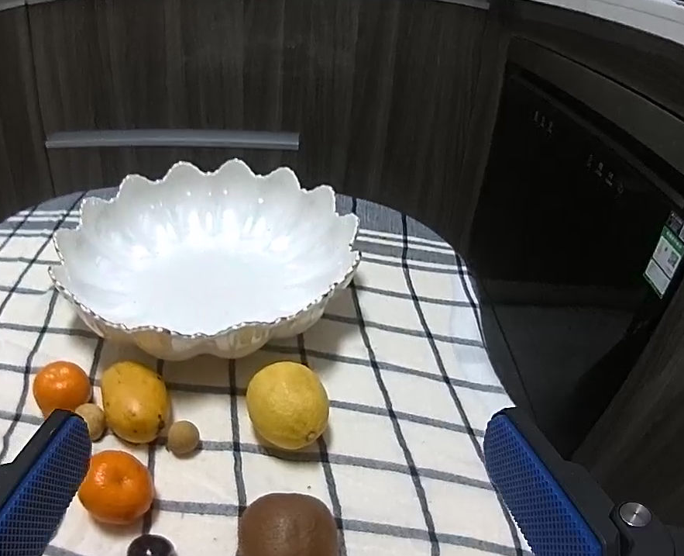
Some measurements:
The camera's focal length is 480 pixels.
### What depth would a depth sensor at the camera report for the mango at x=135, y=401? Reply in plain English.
The z-distance from the camera to the mango at x=135, y=401 is 29.3 cm.

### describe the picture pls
A gripper with blue textured pads is over a table with a checked cloth, where assorted fruit lies in front of a white scalloped bowl, with dark wood cabinets behind.

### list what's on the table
white scalloped bowl, lemon, mango, two small oranges, brown fuzzy fruit, two small tan round fruits, dark round fruit, checked tablecloth

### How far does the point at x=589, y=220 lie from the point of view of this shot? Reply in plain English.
Looking through the camera, the point at x=589, y=220 is about 58.9 cm away.

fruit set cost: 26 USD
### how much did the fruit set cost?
The fruit set cost 26 USD.

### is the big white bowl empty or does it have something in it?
The bowl is empty.

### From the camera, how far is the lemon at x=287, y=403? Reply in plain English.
The lemon at x=287, y=403 is at a depth of 29.4 cm.

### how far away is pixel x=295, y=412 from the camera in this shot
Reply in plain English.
In camera coordinates, pixel x=295, y=412 has a depth of 29.2 cm.

